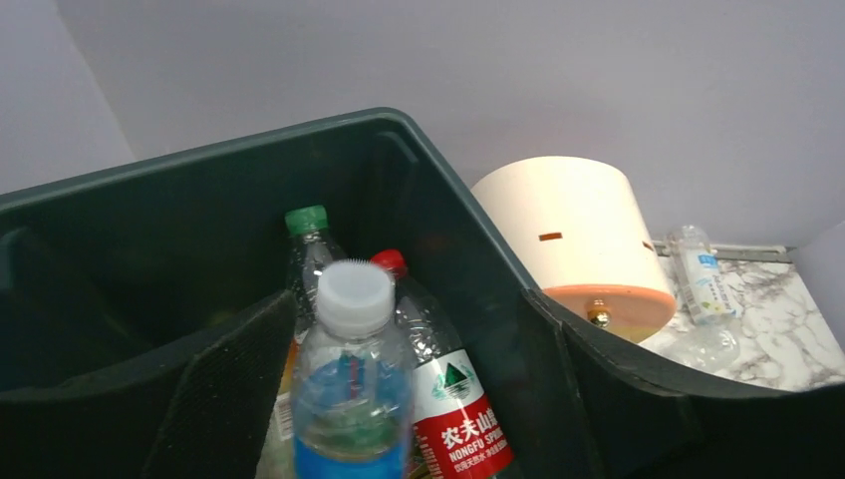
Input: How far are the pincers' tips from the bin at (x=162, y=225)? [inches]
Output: ~8.8 in
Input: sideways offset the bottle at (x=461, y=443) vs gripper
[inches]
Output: 1.3 in to the right
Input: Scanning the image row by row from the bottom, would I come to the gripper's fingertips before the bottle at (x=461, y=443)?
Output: no
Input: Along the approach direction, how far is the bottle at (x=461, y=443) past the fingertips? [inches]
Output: ~0.2 in
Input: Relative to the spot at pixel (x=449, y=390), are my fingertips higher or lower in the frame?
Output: higher
